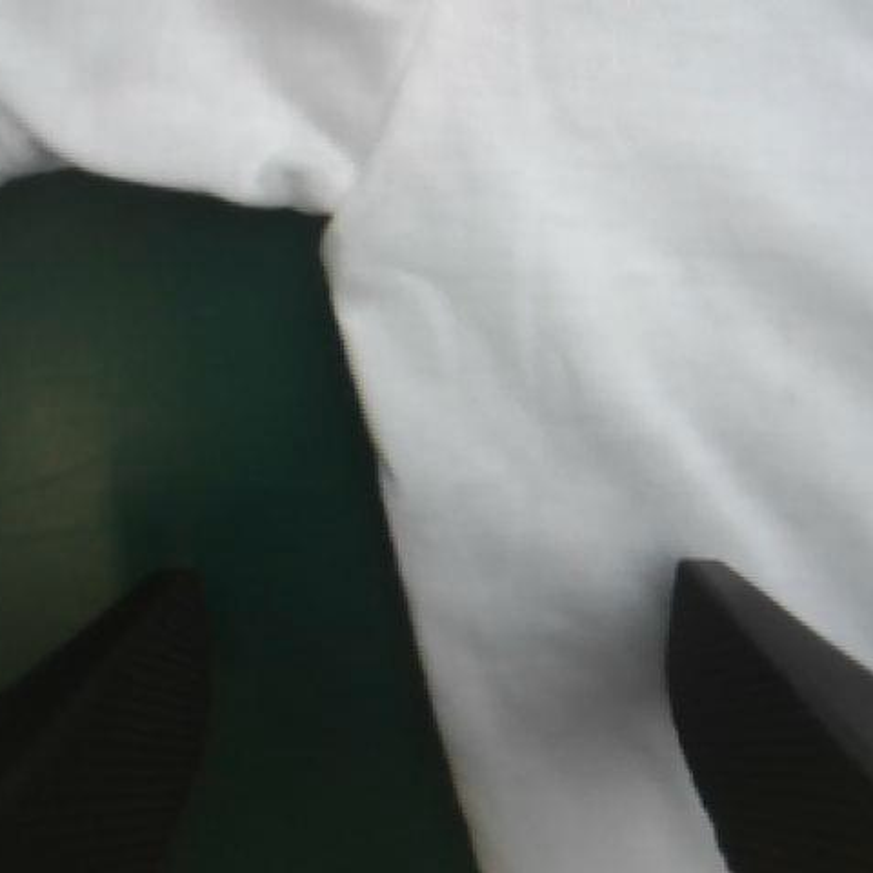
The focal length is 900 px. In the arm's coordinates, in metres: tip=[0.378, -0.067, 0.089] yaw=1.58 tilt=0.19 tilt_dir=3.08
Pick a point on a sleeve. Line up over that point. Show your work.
Sleeve: at (246, 100)
Going straight down, the gripper lands at: (441, 614)
Offset right in the picture: about -0.023 m
Offset up in the picture: about 0.069 m
Picture right, in the arm's axes = (cos(yaw), sin(yaw)) = (cos(1.58), sin(1.58)) = (-0.009, 1.000)
Picture up, in the arm's axes = (-sin(yaw), cos(yaw)) = (-1.000, -0.009)
Move = offset right * picture right + offset up * picture up = -0.023 * (-0.009, 1.000) + 0.069 * (-1.000, -0.009) = (-0.069, -0.024) m
New position = tip + move = (0.378, -0.067) + (-0.069, -0.024) = (0.309, -0.091) m
Distance to move = sqrt((-0.069)^2 + (-0.024)^2) = 0.073 m
Lined up to begin with (within 0.02 m)? 0.073 >= 0.02, so no
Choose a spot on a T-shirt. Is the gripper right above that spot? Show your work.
T-shirt: at (675, 262)
Going straight down, the gripper lands at: (441, 614)
Offset right in the picture: about 0.032 m
Offset up in the picture: about 0.047 m
Picture right, in the arm's axes = (cos(yaw), sin(yaw)) = (cos(1.58), sin(1.58)) = (-0.009, 1.000)
Picture up, in the arm's axes = (-sin(yaw), cos(yaw)) = (-1.000, -0.009)
Move = offset right * picture right + offset up * picture up = 0.032 * (-0.009, 1.000) + 0.047 * (-1.000, -0.009) = (-0.047, 0.032) m
New position = tip + move = (0.378, -0.067) + (-0.047, 0.032) = (0.331, -0.035) m
Distance to move = sqrt((-0.047)^2 + 0.032^2) = 0.057 m
Lined up (within 0.02 m)? 0.057 >= 0.02, so no
